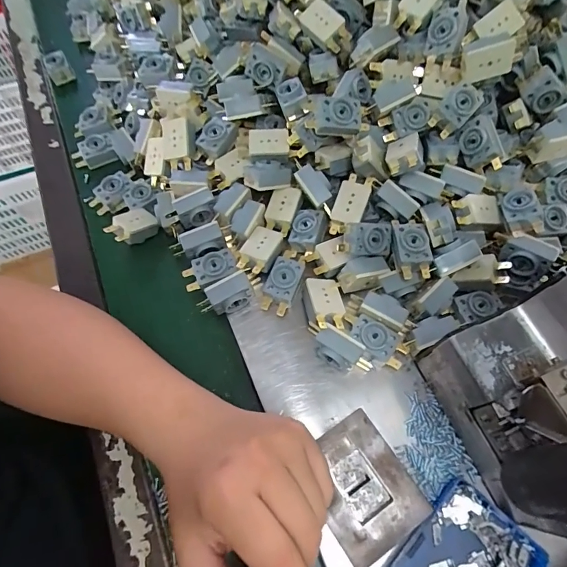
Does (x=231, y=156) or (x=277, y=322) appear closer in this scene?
(x=277, y=322)

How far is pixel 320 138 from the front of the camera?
356 millimetres

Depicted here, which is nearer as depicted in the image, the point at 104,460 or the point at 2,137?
the point at 104,460

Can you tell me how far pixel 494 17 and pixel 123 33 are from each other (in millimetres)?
414

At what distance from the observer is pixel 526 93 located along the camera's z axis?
0.35 metres

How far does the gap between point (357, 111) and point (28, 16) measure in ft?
1.72

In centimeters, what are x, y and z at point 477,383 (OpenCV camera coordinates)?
(12.0, 6.2, 24.2)

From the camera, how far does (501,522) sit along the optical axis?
27.0 cm

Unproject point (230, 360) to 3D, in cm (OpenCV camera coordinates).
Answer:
(-4.7, 6.9, 34.9)

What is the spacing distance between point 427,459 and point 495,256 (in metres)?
0.17

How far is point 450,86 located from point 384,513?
14.10 inches

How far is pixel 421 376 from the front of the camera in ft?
1.04

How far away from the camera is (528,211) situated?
1.046 feet

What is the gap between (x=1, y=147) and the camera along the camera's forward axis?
1.38 metres

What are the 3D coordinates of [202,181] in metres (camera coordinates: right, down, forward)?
(-0.078, -0.097, 0.374)

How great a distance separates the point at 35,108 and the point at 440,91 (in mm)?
467

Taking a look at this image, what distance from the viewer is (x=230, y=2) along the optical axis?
1.414 feet

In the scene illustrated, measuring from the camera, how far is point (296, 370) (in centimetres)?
32.2

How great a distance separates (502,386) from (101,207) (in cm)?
39.6

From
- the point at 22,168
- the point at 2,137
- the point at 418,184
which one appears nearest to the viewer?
the point at 418,184

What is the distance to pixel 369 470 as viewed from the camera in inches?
10.82

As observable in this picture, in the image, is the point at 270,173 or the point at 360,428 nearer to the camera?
the point at 360,428

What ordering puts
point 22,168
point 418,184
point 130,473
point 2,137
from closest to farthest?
1. point 130,473
2. point 418,184
3. point 2,137
4. point 22,168
